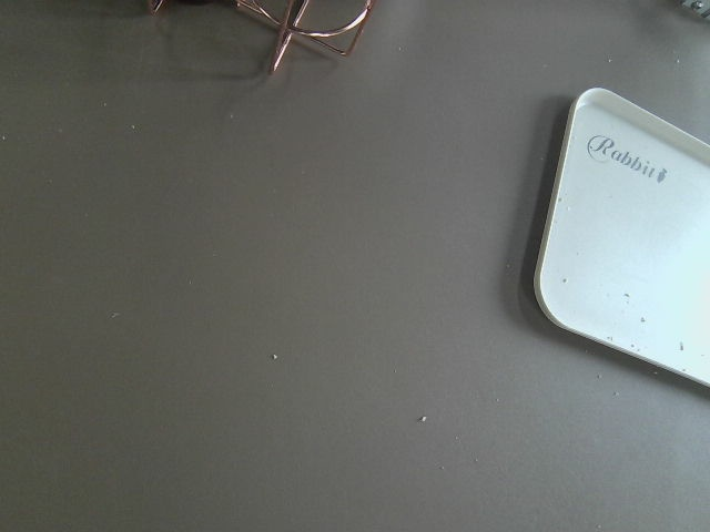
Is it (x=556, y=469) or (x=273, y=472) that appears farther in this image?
(x=556, y=469)

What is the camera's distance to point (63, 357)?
29.9 centimetres

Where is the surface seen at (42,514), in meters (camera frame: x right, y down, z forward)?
(-0.172, 0.135, 0.281)

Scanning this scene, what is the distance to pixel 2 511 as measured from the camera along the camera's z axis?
0.276m

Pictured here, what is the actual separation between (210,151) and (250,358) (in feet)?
0.464

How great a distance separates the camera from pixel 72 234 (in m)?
0.313

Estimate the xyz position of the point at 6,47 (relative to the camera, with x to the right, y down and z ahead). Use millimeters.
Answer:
(-219, -139, 321)

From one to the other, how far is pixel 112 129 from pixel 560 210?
1.124 feet

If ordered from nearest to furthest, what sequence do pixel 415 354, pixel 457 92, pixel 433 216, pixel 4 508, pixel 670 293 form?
pixel 4 508, pixel 415 354, pixel 433 216, pixel 457 92, pixel 670 293

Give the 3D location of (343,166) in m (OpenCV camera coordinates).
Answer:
(-0.009, -0.075, 0.376)

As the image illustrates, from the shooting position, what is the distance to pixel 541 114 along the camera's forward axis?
442mm

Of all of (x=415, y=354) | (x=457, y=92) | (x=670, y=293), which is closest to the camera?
(x=415, y=354)

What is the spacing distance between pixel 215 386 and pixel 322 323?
3.12 inches

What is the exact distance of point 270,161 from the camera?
0.360 meters

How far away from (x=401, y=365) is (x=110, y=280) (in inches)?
7.73

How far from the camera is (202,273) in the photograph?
332 millimetres

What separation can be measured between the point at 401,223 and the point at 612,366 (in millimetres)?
210

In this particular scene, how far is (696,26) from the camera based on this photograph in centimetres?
52.7

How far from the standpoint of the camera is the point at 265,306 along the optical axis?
0.340m

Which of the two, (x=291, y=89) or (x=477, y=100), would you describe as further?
(x=477, y=100)

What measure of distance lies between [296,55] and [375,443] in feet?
0.928

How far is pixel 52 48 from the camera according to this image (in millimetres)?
329

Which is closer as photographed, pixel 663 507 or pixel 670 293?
pixel 663 507
